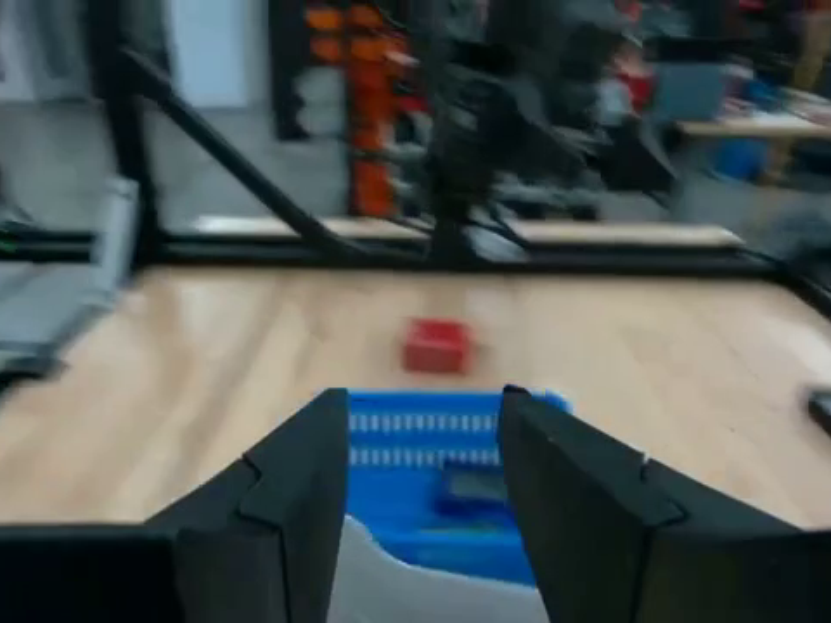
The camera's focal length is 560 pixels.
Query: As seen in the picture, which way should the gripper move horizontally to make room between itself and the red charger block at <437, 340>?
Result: left
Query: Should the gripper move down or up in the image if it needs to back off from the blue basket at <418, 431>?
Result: up
